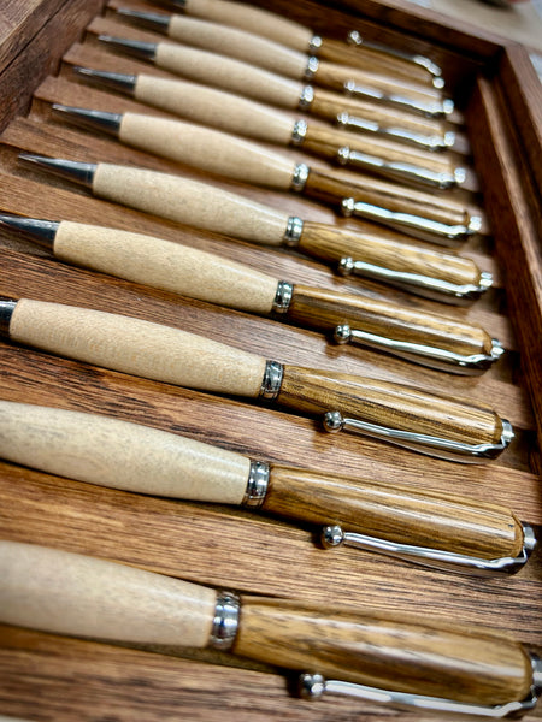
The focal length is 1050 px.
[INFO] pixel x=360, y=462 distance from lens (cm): 23.2
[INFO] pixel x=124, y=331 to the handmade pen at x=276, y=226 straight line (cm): 5.8
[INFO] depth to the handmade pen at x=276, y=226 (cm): 26.4
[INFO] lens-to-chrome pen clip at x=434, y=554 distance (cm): 22.1
